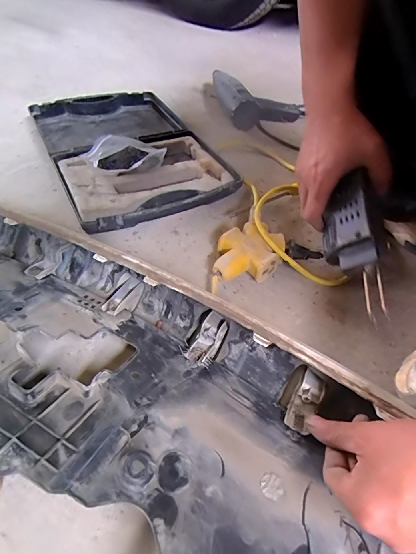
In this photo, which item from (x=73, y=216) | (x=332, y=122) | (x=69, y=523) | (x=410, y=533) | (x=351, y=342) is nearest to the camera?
(x=410, y=533)

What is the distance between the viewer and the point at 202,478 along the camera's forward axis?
247 mm

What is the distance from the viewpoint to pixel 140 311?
15.51 inches

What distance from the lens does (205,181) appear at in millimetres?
565

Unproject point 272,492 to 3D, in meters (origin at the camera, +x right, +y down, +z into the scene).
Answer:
(0.051, 0.171, 0.250)

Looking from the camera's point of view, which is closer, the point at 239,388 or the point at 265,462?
the point at 265,462

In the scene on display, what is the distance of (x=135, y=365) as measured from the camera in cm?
32.3

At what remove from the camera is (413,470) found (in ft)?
0.674

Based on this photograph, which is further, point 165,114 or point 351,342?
point 165,114

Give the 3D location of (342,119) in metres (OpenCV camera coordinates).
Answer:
(0.144, -0.169, 0.339)

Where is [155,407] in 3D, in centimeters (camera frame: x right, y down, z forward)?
(-4.8, 11.9, 28.7)

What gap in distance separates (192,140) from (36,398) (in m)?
0.550

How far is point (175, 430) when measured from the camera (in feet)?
0.897

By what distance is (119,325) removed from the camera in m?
0.366

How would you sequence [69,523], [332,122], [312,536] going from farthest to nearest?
[332,122]
[69,523]
[312,536]

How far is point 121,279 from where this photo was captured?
1.352 ft

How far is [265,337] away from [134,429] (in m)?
0.146

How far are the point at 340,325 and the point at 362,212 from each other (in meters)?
0.157

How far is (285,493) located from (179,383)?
128 millimetres

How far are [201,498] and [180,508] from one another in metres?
0.017

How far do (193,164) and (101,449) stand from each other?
1.638 feet

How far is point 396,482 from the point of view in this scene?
0.207 m

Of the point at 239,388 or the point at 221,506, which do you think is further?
the point at 239,388
